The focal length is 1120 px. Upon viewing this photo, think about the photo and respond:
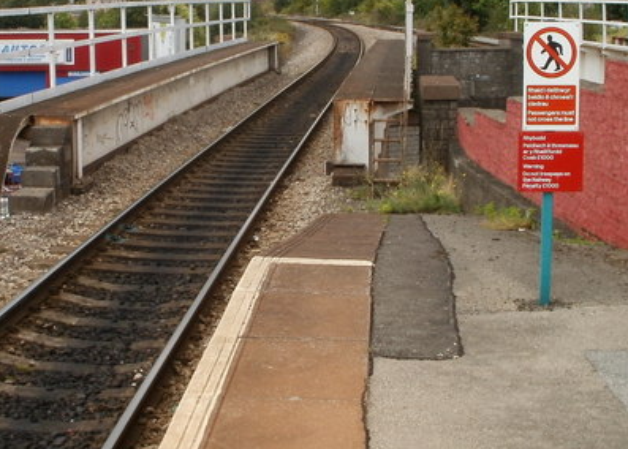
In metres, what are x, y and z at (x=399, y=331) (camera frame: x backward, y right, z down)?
(-8.00, 0.61, 0.76)

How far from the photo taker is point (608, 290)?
29.4ft

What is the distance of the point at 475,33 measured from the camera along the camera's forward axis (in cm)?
3455

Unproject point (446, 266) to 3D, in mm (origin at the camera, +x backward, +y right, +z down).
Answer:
(-9919, 1177, 371)

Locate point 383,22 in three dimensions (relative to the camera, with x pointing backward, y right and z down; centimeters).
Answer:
(-6866, 429, -1243)

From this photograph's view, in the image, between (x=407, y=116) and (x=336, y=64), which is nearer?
(x=407, y=116)

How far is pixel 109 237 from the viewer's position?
1193 cm

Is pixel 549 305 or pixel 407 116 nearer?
pixel 549 305

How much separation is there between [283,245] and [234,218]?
2.23 meters

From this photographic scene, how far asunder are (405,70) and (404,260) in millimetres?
11828

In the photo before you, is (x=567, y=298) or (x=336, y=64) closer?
(x=567, y=298)

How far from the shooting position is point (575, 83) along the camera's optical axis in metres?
8.25

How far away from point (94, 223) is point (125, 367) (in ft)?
17.0

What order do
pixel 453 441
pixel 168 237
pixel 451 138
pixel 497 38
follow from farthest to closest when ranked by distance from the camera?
pixel 497 38
pixel 451 138
pixel 168 237
pixel 453 441

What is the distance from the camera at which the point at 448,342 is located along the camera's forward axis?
7693mm

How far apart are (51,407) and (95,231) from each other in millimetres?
5305

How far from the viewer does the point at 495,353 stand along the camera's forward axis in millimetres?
7482

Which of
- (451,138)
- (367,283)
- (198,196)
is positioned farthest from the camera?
(451,138)

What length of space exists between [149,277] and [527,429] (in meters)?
5.30

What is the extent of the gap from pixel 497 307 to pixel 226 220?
532cm

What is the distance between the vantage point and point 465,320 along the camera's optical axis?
8276 millimetres

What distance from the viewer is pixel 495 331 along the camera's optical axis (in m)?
7.98

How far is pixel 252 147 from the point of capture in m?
19.3
